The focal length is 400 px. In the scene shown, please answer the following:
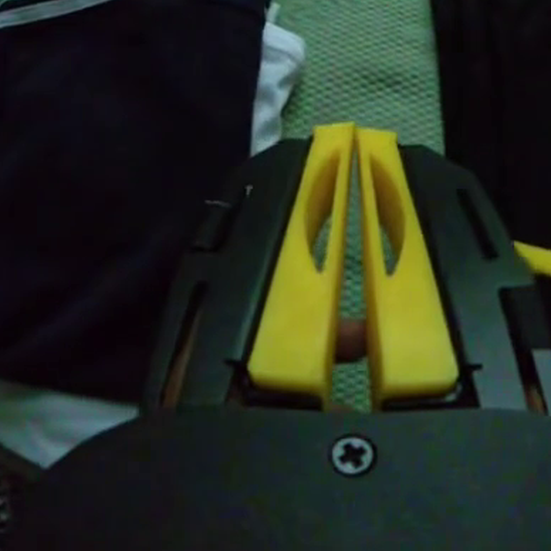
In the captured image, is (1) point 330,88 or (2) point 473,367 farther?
(1) point 330,88

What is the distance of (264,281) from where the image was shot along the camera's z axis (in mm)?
83

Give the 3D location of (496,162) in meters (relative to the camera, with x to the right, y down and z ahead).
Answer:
(0.149, -0.071, 0.234)

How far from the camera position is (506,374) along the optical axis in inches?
2.49

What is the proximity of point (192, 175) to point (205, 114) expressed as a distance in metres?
0.04

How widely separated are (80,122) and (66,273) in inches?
3.46

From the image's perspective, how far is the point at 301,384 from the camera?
0.07 metres

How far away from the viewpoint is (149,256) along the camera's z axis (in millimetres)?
225

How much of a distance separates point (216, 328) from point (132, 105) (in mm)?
187

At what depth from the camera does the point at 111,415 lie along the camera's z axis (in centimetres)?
25.5

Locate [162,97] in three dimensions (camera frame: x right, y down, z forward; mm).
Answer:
(-69, -98, 213)

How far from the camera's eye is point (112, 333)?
238mm

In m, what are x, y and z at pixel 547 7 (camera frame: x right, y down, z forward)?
(0.209, -0.199, 0.210)

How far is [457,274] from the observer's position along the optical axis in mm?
76

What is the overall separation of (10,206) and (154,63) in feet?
0.40

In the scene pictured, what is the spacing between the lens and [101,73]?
0.21 metres

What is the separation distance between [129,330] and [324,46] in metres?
0.23

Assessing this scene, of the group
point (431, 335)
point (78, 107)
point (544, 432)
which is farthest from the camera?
point (78, 107)

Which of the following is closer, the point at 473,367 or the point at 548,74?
the point at 473,367

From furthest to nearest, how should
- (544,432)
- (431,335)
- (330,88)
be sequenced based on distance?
1. (330,88)
2. (431,335)
3. (544,432)

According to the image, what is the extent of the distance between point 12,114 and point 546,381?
28.0 cm

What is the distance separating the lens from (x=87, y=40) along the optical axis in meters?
0.21

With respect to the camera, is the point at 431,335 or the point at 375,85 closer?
the point at 431,335
